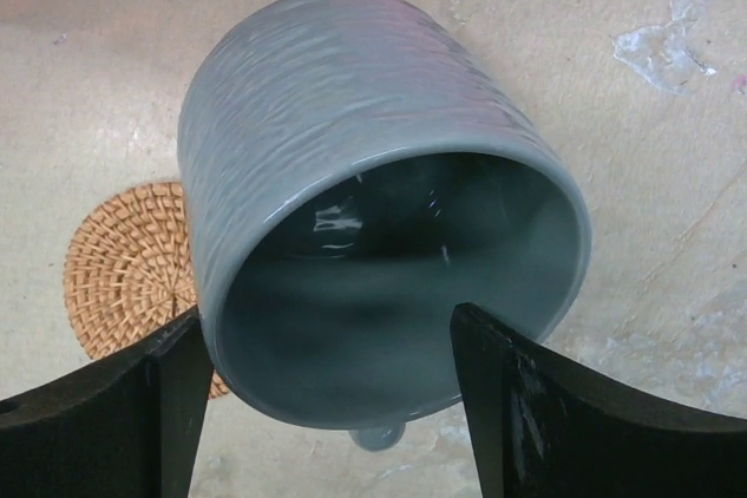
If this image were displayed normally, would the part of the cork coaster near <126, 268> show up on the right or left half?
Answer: Left
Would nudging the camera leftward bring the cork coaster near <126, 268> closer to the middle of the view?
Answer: Yes
